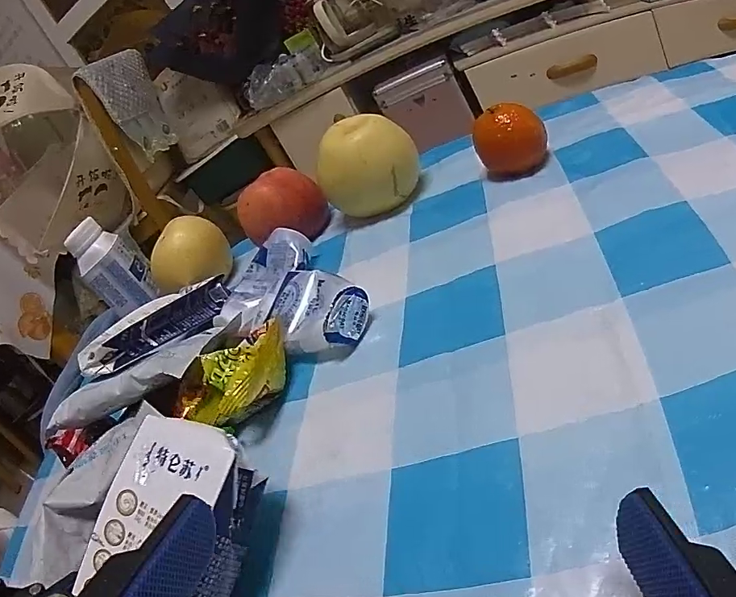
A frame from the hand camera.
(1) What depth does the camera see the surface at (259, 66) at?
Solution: About 1317mm from the camera.
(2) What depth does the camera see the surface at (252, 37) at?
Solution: About 1283mm from the camera.
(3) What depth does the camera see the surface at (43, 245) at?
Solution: About 1176mm from the camera.
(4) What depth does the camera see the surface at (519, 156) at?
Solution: About 314mm from the camera.
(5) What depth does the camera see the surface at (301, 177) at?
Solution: About 411mm from the camera.
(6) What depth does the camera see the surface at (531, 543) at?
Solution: About 144mm from the camera.
